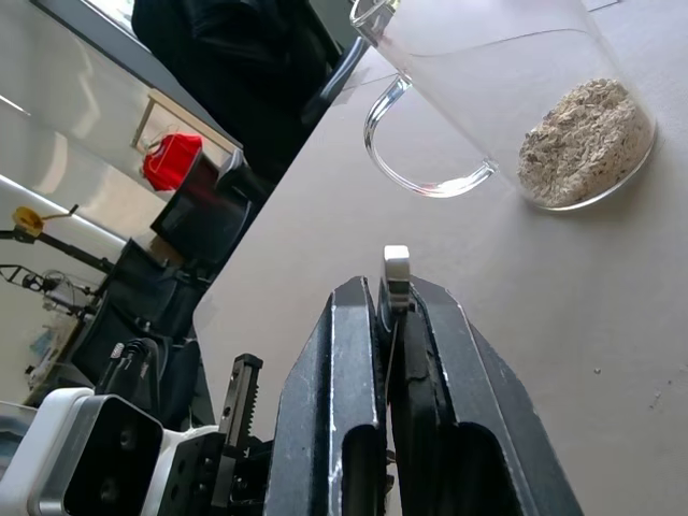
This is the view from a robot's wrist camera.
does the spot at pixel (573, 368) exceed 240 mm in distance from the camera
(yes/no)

no

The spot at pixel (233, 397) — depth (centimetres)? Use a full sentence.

Seen from the camera, the spot at pixel (233, 397) lies at a depth of 19.2 cm.

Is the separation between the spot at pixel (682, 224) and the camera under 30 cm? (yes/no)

yes

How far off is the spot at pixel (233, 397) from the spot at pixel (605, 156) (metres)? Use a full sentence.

Between the spot at pixel (605, 156) and the spot at pixel (233, 397), the distance is 0.192 m.

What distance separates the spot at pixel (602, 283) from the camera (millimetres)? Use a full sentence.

The spot at pixel (602, 283) is at a depth of 168 mm.

